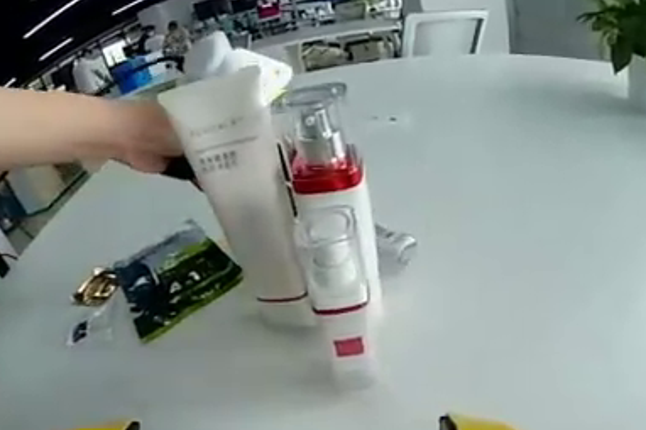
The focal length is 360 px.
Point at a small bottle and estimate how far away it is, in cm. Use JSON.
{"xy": [328, 239], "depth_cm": 15.1}
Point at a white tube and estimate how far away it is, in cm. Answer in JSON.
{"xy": [218, 114], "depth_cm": 17.4}
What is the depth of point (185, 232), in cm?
42.3
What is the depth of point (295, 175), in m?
0.182
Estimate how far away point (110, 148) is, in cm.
25.5
